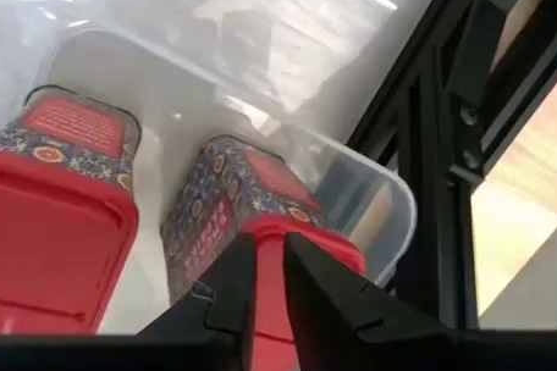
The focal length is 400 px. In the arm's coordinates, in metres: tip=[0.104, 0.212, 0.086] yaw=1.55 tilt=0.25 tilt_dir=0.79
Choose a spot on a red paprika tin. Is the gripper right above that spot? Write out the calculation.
Red paprika tin: pixel (34, 219)
Where the gripper would land: (255, 201)
Offset right in the picture ≈ -0.061 m
Offset up in the picture ≈ 0.013 m (as if seen from straight overhead; perspective puts the point's pixel below the landing spot)
Picture right, in the arm's axes = (cos(yaw), sin(yaw)) = (cos(1.55), sin(1.55)) = (0.021, 1.000)
Picture up, in the arm's axes = (-sin(yaw), cos(yaw)) = (-1.000, 0.021)
Move = offset right * picture right + offset up * picture up = -0.061 * (0.021, 1.000) + 0.013 * (-1.000, 0.021) = (-0.014, -0.061) m
Target = tip + move = (0.104, 0.212) + (-0.014, -0.061) = (0.090, 0.151) m
Length of the move = sqrt((-0.014)^2 + (-0.061)^2) = 0.063 m
Lined up (within 0.02 m)? 0.063 >= 0.02, so no
